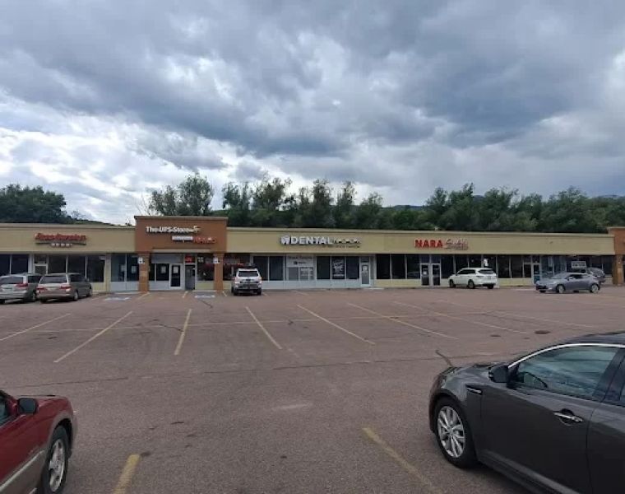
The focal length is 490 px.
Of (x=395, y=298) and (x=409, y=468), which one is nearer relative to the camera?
(x=409, y=468)

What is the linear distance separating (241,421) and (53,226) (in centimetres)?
3402

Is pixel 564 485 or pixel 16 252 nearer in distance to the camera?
pixel 564 485

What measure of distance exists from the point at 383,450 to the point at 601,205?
289 ft

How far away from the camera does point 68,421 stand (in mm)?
4523

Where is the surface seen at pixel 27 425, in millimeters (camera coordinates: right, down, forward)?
(-2143, 1339, 3666)

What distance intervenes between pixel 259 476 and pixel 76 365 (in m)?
7.19

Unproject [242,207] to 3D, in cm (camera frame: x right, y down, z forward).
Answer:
(-939, -532, 6506)

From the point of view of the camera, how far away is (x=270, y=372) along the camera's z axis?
364 inches

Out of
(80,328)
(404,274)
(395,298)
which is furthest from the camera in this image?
(404,274)

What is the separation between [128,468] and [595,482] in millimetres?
4066

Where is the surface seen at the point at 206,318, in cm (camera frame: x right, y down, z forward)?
(-404, 272, 1864)

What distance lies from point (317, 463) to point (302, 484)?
51cm

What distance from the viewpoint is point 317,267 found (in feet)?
135

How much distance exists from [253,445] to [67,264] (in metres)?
36.0

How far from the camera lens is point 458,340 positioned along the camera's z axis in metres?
13.2

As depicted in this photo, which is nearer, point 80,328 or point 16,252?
point 80,328

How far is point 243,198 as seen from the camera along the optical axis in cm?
6569

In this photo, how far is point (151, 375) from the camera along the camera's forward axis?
9.15 m

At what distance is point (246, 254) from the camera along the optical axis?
3950cm

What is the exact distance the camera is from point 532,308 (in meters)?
22.6

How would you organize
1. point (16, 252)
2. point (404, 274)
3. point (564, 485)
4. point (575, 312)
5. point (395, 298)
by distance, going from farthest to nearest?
point (404, 274) > point (16, 252) > point (395, 298) > point (575, 312) > point (564, 485)

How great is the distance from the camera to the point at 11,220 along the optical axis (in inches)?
3135
